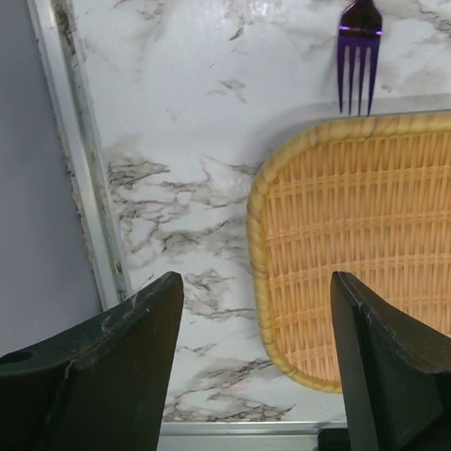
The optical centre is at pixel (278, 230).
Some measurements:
Work out the vector from the gripper's fingertips to the marble, giving x, y, z in inches along the camera axes x right, y forward, z up.
(-1.3, 3.4, 4.4)
